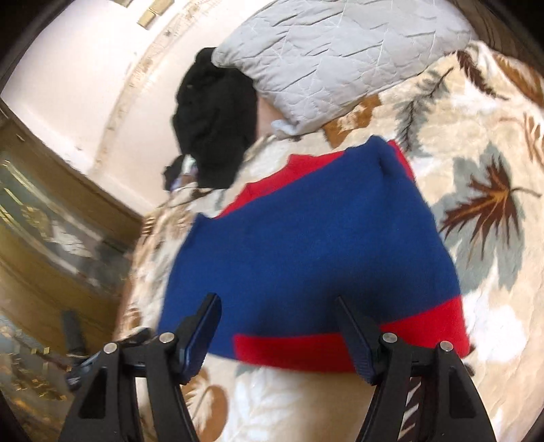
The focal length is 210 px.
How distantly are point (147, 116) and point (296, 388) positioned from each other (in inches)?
42.02

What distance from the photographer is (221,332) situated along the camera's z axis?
220 mm

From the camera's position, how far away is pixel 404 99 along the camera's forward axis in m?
0.212

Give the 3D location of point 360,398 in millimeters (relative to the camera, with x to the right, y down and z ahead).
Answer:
(61, 116, 109)

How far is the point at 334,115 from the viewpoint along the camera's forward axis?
0.299 meters

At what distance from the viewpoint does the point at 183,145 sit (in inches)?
26.22

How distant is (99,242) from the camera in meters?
0.837

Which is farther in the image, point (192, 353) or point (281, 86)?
point (281, 86)

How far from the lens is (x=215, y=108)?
445mm

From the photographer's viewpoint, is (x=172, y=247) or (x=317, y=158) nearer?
(x=317, y=158)

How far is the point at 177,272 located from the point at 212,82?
584 mm

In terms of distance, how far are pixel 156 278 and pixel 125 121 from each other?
82.4 centimetres

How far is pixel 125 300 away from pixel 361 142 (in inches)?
32.01

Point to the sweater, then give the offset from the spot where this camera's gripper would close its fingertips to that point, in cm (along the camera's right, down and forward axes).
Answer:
(306, 245), offset (2.9, -3.1, 7.1)

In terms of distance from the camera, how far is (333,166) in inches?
9.56

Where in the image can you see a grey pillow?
(340, 51)

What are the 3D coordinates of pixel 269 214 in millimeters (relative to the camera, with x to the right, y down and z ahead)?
(-8, -31, 267)

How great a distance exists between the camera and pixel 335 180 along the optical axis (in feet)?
0.736

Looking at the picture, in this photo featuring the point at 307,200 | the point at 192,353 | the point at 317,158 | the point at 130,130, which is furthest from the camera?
the point at 130,130
